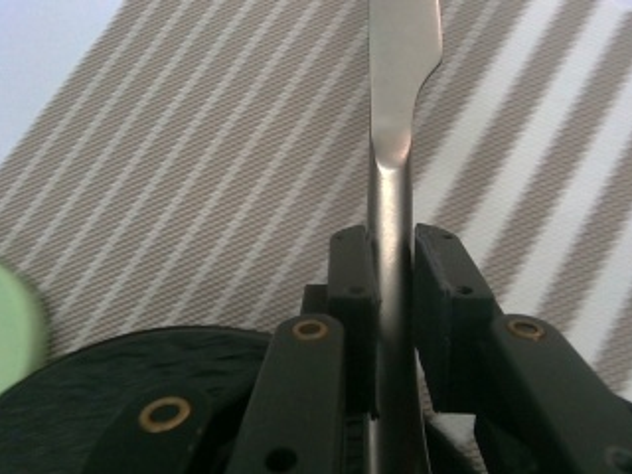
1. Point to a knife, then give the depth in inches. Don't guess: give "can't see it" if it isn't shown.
column 403, row 60, 4.5 in
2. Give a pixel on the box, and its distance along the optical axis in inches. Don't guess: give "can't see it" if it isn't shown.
can't see it
